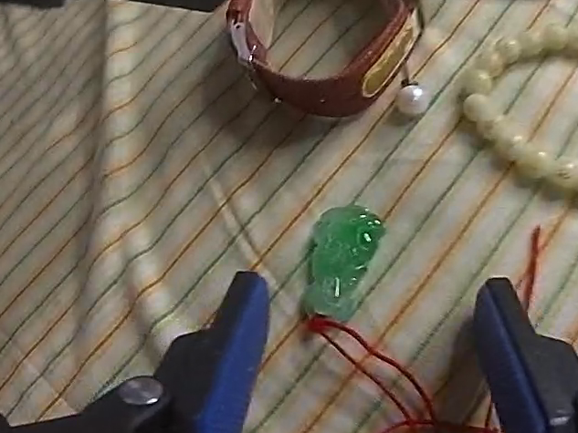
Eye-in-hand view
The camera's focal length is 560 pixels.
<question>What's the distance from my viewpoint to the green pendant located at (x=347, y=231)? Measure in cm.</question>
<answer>14.2</answer>
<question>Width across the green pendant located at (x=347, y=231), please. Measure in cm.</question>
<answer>1.5</answer>
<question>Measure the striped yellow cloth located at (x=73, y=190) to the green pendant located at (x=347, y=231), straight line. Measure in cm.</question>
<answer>9.4</answer>
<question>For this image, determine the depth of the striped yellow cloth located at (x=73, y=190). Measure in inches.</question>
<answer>6.5</answer>
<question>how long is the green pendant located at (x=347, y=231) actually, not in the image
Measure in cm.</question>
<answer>2.9</answer>
